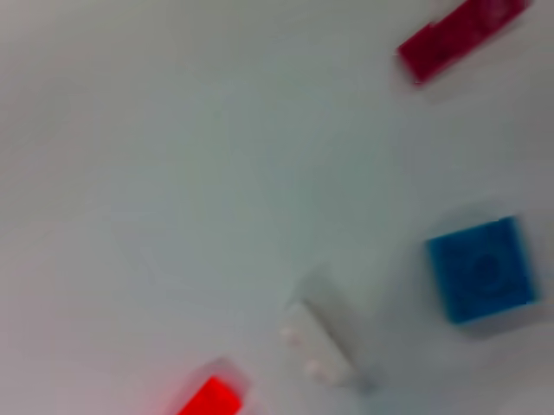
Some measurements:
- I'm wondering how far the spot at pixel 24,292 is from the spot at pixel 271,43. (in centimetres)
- 13.1 cm
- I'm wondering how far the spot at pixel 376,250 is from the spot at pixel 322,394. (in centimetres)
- 5.6 cm
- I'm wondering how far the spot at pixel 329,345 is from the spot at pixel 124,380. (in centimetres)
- 7.6 cm
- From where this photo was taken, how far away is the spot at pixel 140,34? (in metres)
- 0.202 m
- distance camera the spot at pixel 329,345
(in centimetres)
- 18.3 cm
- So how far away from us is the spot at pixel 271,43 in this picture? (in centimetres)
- 20.1 cm
